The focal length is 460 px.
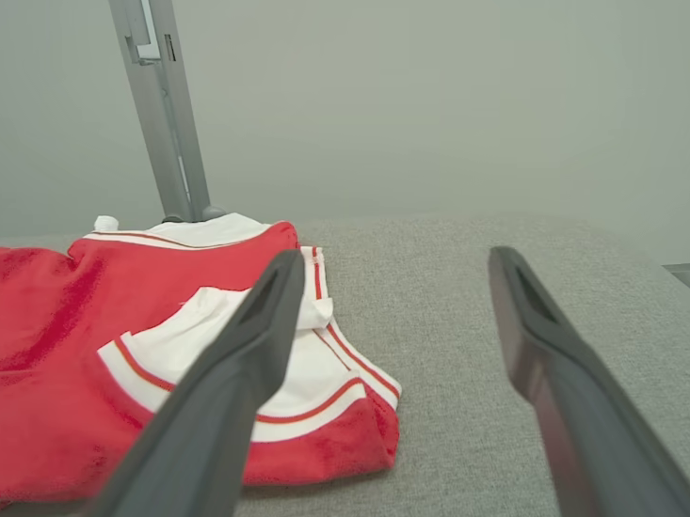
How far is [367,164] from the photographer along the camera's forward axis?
737 millimetres

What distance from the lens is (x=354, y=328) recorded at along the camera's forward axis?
0.990 feet

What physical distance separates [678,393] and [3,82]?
82.5cm

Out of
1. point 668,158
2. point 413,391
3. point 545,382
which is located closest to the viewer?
point 545,382

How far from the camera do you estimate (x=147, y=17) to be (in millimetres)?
610

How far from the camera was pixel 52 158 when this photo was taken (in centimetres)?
69.6

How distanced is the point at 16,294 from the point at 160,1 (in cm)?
46.9

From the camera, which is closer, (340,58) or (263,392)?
(263,392)

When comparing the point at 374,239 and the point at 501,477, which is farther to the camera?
the point at 374,239

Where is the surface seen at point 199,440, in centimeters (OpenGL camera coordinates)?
(-2.0, -2.5, -6.6)

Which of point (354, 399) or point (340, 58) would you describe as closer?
point (354, 399)

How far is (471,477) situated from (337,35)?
59.1cm

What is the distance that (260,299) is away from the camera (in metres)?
0.092

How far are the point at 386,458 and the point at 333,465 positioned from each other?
0.079ft

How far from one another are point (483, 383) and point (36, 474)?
0.212 m

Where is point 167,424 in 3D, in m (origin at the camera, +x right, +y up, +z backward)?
(-0.024, -0.023, -0.066)

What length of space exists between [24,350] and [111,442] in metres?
0.115

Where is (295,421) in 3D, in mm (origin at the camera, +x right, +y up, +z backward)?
(-23, -76, -224)

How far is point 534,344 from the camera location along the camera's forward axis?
82 millimetres

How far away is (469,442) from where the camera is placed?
23.2cm

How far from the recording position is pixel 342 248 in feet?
1.293

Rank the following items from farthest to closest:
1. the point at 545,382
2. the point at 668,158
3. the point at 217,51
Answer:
the point at 668,158 → the point at 217,51 → the point at 545,382

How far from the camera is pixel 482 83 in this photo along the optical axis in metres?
0.673
